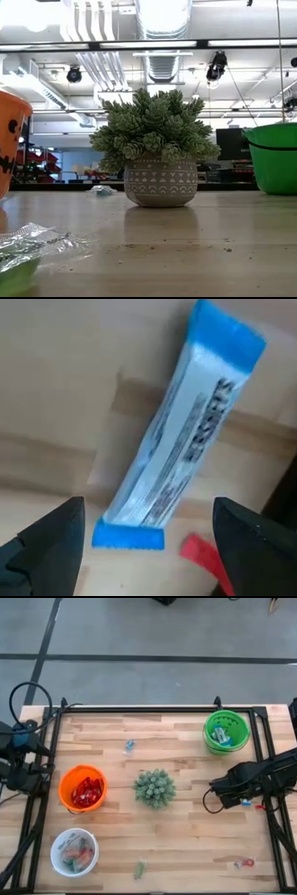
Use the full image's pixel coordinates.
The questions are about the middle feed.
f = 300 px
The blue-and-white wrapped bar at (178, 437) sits 3 centimetres from the gripper's fingertips.
